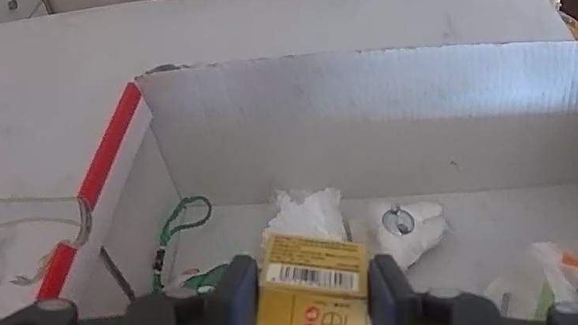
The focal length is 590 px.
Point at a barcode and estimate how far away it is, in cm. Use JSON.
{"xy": [278, 274], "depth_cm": 13.7}
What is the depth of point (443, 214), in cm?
34.3
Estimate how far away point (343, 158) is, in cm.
36.0
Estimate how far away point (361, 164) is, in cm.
36.3
